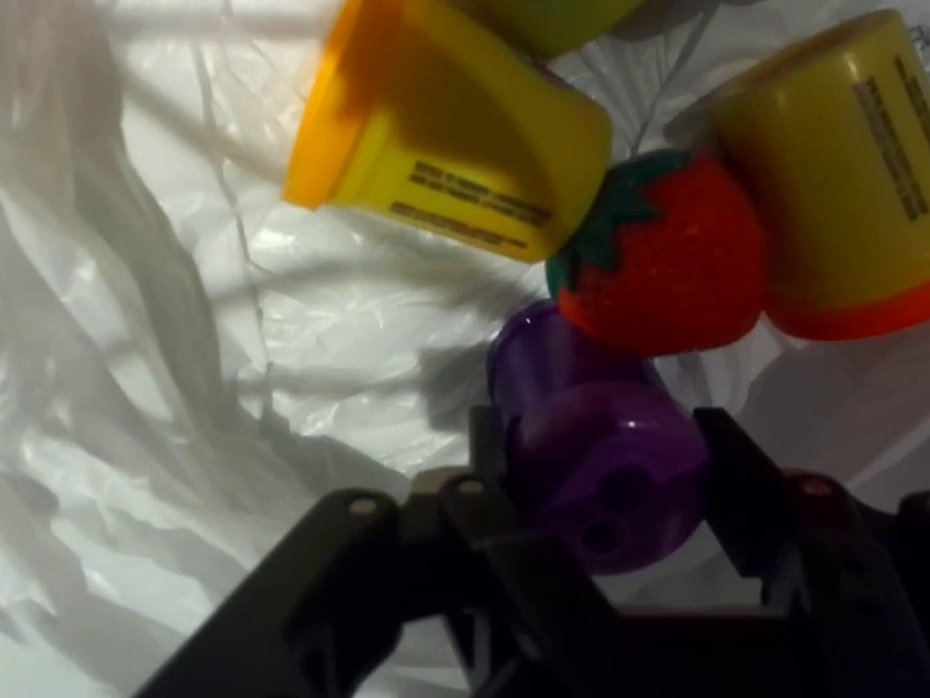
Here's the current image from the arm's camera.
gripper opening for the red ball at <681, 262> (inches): 1.7
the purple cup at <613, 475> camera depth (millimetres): 140
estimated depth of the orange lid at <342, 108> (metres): 0.122
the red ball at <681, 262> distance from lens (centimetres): 13.9
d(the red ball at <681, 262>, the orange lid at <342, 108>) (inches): 2.8
